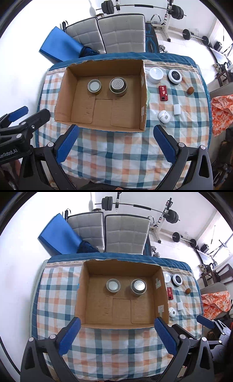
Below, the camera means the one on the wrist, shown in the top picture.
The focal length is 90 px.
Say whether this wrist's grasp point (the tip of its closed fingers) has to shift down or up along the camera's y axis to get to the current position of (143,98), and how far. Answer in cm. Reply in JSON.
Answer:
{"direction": "up", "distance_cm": 3.9}

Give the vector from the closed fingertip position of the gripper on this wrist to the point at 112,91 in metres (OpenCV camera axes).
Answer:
(-0.008, -0.068, 0.210)

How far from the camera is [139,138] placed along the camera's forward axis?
31.5 cm

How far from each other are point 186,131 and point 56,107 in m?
0.546

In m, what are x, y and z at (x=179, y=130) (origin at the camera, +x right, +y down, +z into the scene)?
(0.273, 0.130, 0.288)

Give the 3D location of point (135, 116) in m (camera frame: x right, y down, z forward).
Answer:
(0.080, 0.065, 0.340)

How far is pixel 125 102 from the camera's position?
0.363 metres

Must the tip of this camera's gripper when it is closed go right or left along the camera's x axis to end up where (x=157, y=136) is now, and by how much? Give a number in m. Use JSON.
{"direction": "right", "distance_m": 0.054}

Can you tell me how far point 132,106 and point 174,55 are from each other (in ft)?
1.222

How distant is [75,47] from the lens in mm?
733

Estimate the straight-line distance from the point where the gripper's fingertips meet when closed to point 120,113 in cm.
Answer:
22.7

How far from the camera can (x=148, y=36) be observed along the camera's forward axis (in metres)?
1.152

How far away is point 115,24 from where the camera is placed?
1.723 ft

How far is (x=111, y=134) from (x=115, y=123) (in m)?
0.047

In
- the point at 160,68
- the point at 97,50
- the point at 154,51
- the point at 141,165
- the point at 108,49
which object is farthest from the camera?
the point at 154,51

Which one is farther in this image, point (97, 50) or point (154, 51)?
point (154, 51)

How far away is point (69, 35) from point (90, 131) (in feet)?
2.863

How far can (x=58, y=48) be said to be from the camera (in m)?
0.579

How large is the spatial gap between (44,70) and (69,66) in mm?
450

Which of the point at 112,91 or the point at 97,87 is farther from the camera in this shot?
the point at 97,87

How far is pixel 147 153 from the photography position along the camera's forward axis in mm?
289

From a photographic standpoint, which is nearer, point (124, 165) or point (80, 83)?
point (124, 165)

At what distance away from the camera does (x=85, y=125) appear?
32.5 centimetres

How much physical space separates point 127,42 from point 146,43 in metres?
0.692

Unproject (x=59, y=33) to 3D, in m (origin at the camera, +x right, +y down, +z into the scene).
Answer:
(-0.501, -0.593, 0.531)

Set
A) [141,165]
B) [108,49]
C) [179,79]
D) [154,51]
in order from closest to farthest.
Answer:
[141,165] → [179,79] → [108,49] → [154,51]

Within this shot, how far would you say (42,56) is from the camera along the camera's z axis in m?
0.500
